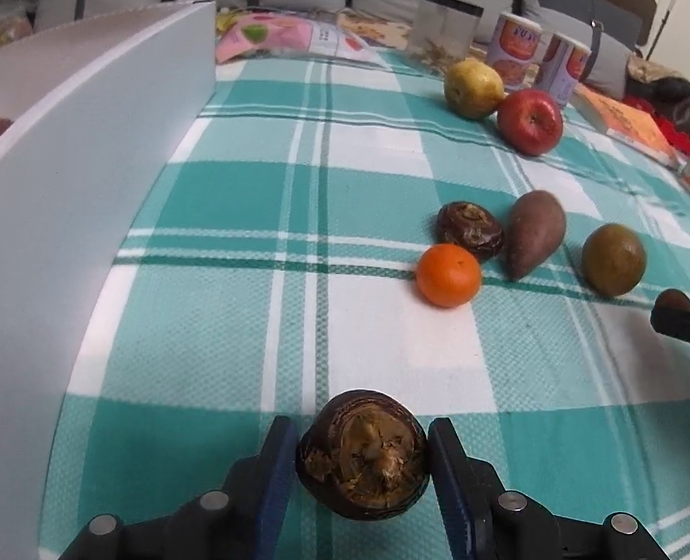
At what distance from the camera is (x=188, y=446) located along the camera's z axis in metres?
0.133

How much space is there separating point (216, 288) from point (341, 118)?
8.35 inches

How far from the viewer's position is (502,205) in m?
0.269

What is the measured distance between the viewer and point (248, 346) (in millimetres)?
167

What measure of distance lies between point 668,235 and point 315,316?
401mm

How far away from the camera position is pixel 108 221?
17.7 cm

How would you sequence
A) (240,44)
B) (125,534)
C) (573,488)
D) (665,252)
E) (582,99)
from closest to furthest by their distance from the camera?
(125,534)
(573,488)
(665,252)
(240,44)
(582,99)

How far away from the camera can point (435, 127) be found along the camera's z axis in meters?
0.338

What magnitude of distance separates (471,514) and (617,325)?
0.212 metres

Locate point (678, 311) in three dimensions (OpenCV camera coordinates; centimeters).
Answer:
(20.3, 1.1, 17.0)

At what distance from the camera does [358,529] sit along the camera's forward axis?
0.396ft

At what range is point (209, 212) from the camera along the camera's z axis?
221 mm

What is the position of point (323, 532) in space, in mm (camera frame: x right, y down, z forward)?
(-9, 91, 119)

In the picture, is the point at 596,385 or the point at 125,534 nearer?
the point at 125,534

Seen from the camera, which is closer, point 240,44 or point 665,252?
point 665,252

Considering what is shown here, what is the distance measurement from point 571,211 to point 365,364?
0.792 feet

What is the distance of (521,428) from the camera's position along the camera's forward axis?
154 millimetres

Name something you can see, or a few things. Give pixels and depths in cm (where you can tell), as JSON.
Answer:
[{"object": "red apple", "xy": [529, 120], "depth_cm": 31.8}, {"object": "sweet potato", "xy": [533, 232], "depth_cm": 21.0}, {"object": "dark brown water chestnut", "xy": [363, 463]}, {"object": "yellow pear", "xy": [471, 88], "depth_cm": 33.2}, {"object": "greenish-brown round fruit", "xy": [614, 259], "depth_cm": 20.5}, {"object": "white box", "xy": [53, 215], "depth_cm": 12.4}]
